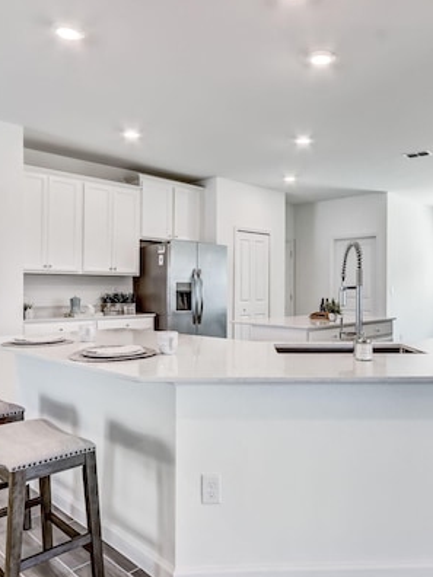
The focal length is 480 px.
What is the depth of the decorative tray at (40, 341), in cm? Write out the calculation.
Edges: (3, 343), (70, 340)
True size: about 35.5 cm
Size in pixels = sqrt((70 - 3)^2 + (343 - 340)^2) = 67 px
Depth = focal length * true size / size in pixels = 480 * 35.5 / 67 = 254.3 cm
